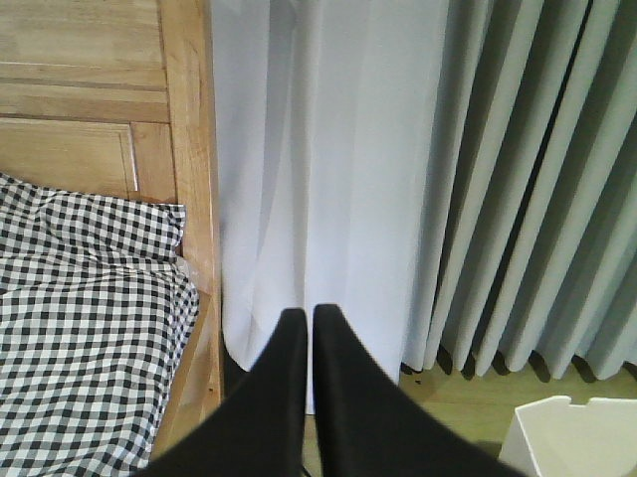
depth check: the spot at column 344, row 279 vs the spot at column 56, row 455, which is farther
the spot at column 344, row 279
How far away from the viewer does the spot at column 306, row 58 sit?
85.5 centimeters
does the spot at column 540, row 195 exceed 60 centimeters in distance from the camera
Answer yes or no.
yes
quick check: the spot at column 146, row 233 or the spot at column 423, row 292 closer to cam?
the spot at column 146, row 233
Please estimate how far the spot at column 56, row 455 lies from the spot at column 146, row 233.
40.0 centimeters
